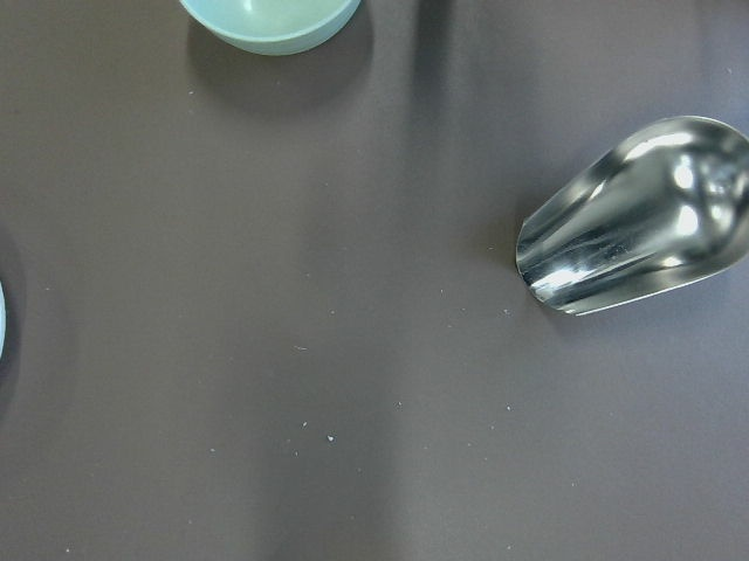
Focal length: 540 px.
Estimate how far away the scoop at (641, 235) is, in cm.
33.8
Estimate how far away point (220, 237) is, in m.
0.38
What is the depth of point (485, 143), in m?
0.37
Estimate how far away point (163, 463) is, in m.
0.36
